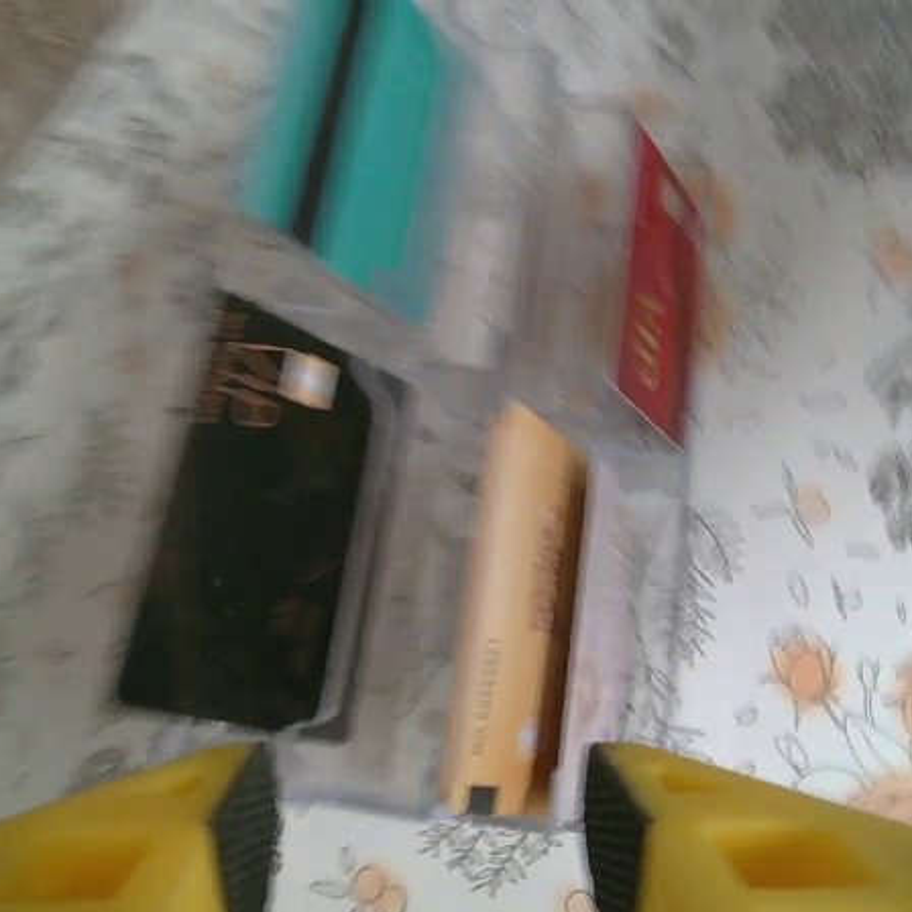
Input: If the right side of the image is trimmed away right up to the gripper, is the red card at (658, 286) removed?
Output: yes
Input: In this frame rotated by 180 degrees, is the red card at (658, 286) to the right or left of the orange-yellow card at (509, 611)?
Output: left
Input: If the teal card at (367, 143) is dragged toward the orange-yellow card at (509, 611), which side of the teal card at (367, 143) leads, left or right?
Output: right
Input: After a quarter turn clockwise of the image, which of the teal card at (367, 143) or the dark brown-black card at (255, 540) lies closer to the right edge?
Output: the teal card
